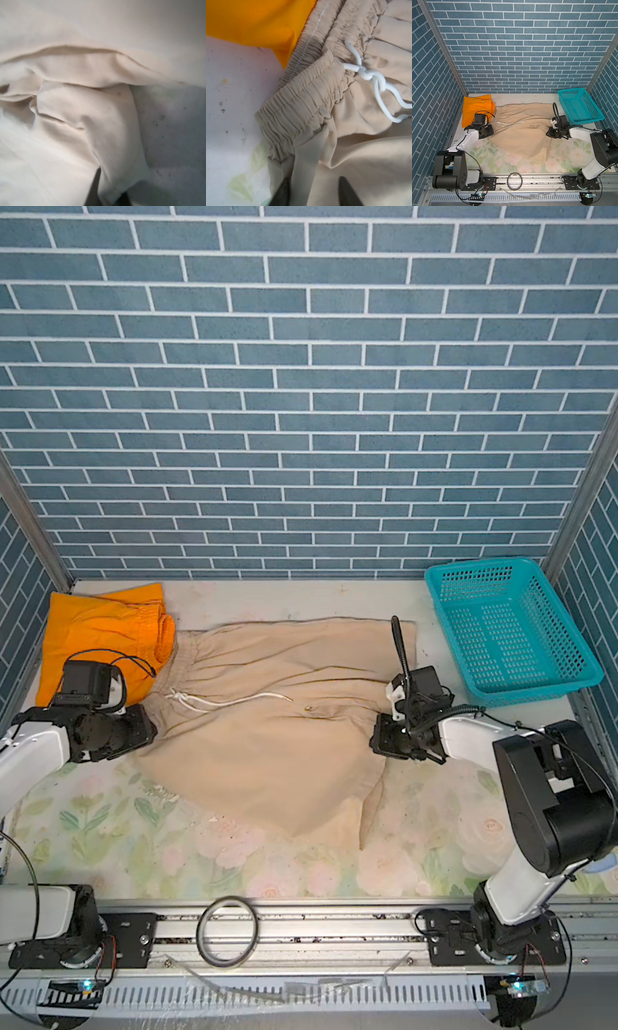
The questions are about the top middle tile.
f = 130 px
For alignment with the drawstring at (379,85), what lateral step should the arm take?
right: 70 mm
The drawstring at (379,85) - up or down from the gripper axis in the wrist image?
up
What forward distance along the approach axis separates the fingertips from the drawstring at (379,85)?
67 mm
